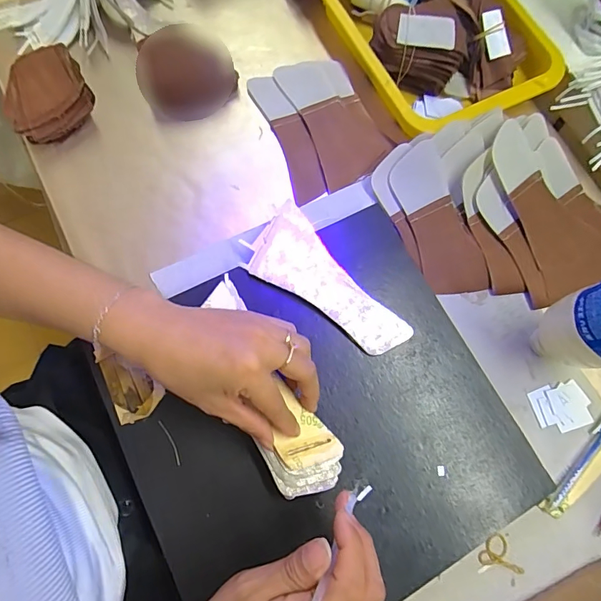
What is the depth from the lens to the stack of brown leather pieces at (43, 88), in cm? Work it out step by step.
Edges: (24, 54), (66, 137)
Physical size parallel to the image plane ≈ 9.8 cm
Size in pixels = sqrt((66 - 24)^2 + (137 - 54)^2) = 93 px
Focal length ≈ 430 px
Depth = focal length * physical size / size in pixels = 430 * 9.8 / 93 = 45.3 cm
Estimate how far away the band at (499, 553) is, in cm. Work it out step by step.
Edges: (481, 569), (523, 569)
Physical size parallel to the image plane ≈ 3.6 cm
Size in pixels = 523 - 481 = 42 px
Depth = focal length * physical size / size in pixels = 430 * 3.6 / 42 = 36.9 cm
